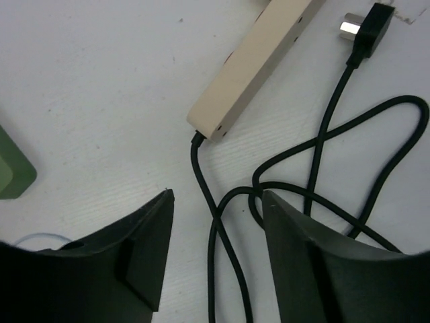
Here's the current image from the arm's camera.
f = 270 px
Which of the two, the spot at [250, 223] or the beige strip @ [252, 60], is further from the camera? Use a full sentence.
Looking at the spot at [250, 223] and the beige strip @ [252, 60], the one further back is the spot at [250, 223].

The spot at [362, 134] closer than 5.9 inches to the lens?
no

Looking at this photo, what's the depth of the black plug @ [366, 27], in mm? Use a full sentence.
The black plug @ [366, 27] has a depth from the camera of 219 millimetres.

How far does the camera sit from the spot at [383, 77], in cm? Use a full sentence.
Looking through the camera, the spot at [383, 77] is about 24.6 centimetres away.

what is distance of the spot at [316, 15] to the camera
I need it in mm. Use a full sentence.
The spot at [316, 15] appears at a camera distance of 257 millimetres.

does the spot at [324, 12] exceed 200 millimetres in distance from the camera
yes

